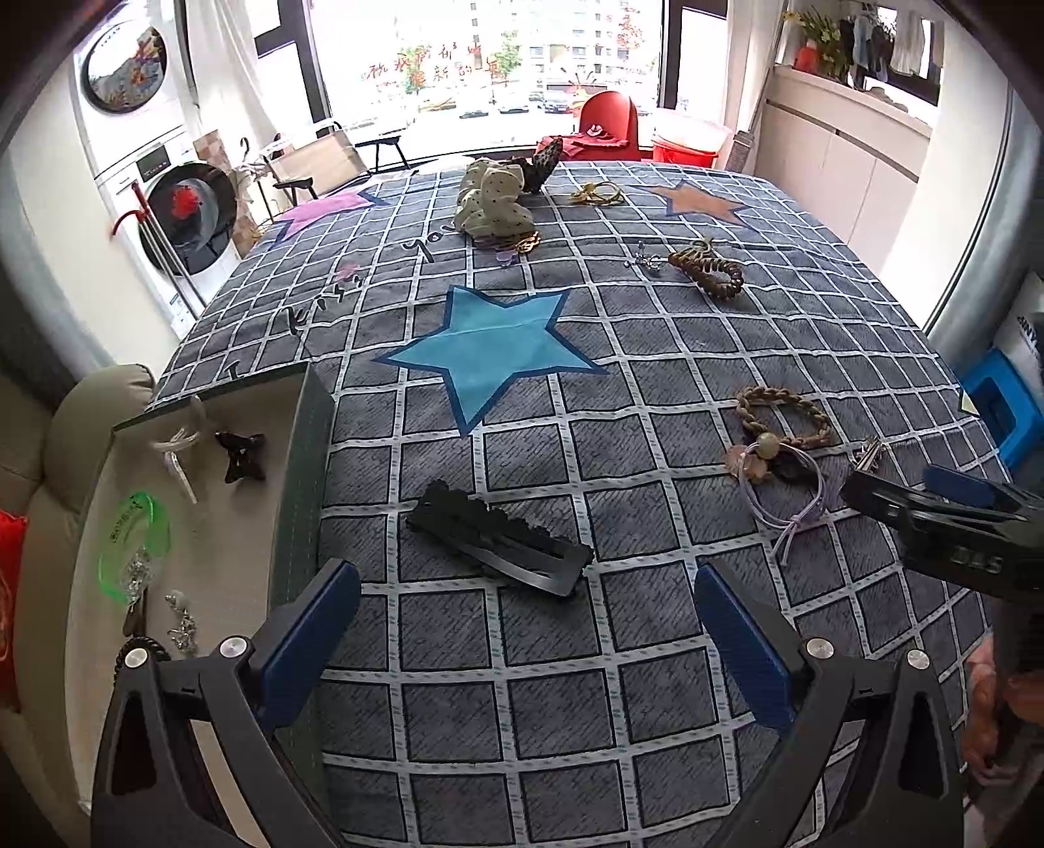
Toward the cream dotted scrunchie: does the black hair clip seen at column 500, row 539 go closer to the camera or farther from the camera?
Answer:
farther
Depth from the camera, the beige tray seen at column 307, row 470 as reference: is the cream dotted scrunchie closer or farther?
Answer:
farther
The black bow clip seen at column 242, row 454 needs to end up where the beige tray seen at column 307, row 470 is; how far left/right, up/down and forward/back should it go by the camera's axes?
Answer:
right by 4.8 cm, down by 0.7 cm and back by 0.5 cm
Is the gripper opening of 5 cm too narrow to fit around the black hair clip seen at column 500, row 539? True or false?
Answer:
false
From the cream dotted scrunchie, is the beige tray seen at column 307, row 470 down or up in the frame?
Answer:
down
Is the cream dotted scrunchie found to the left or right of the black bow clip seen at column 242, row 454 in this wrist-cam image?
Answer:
right
